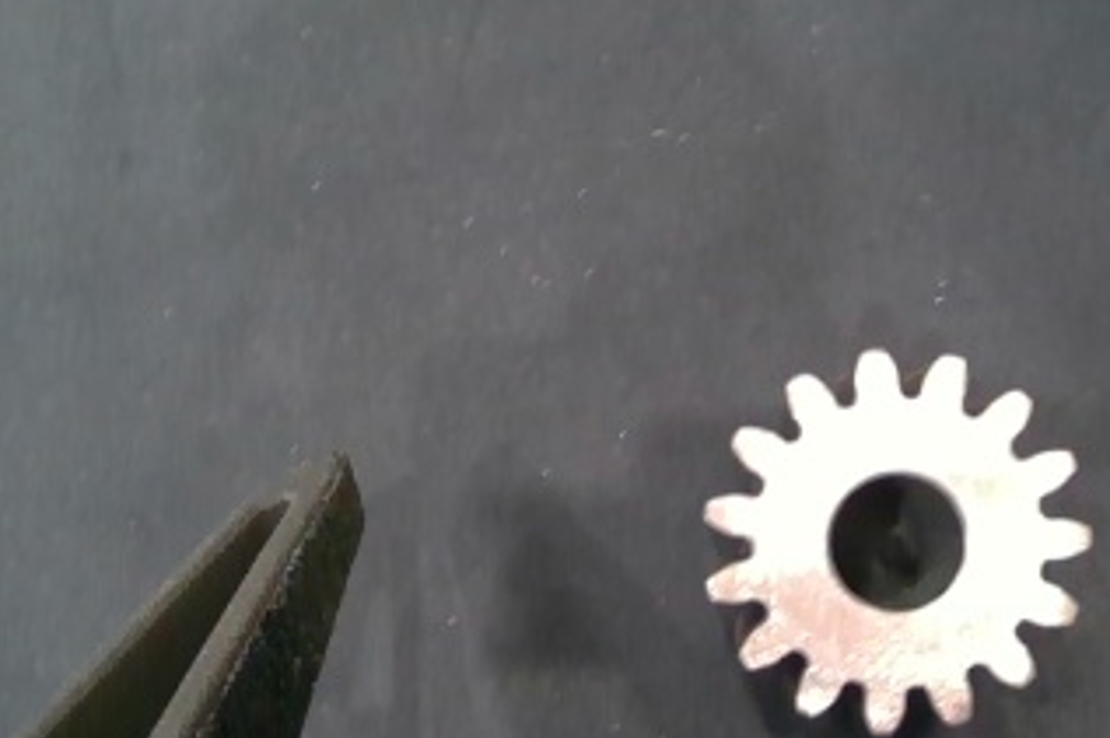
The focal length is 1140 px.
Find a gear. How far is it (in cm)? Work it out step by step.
Pixel: (880, 645)
Opposite edges: (786, 655), (1031, 410)
Size in pixels = √((1031 − 786)² + (655 − 410)²) = 346 px
Real size ≈ 3.9 cm
Depth = focal length × real size / size in pixels = 1140 × 3.9 / 346 = 12.8 cm
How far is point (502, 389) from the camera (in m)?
0.150
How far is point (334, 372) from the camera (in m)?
0.150
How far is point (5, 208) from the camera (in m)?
0.150
